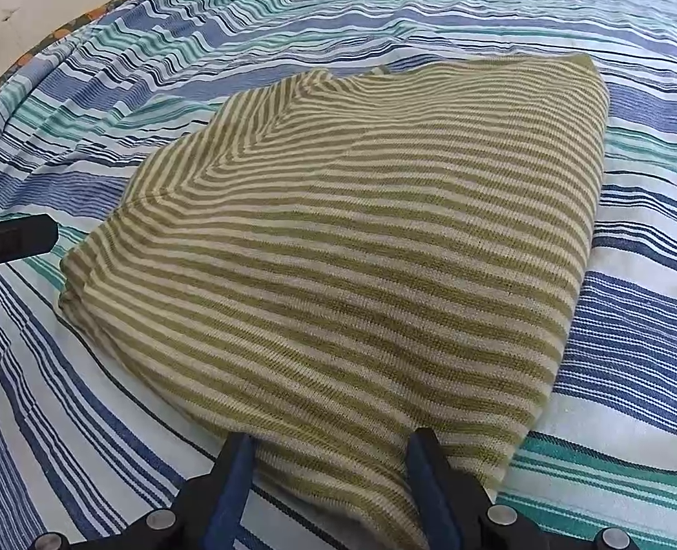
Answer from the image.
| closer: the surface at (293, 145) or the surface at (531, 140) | The surface at (531, 140). |
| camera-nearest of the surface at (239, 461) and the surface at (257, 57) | The surface at (239, 461). |
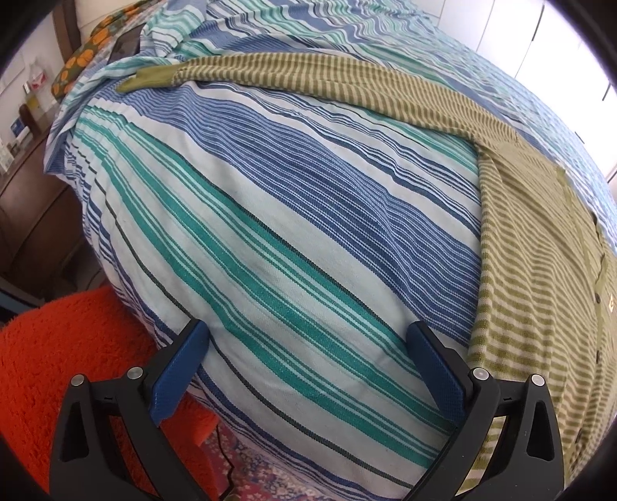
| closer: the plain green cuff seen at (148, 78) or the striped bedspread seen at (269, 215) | The striped bedspread. |
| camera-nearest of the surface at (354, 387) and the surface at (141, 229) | The surface at (354, 387). |
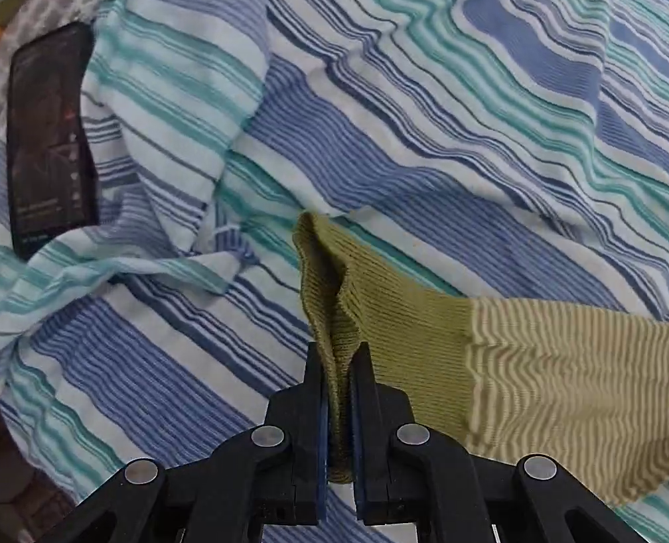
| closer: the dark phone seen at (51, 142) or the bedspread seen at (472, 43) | The dark phone. |
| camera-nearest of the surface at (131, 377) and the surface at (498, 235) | The surface at (131, 377). |
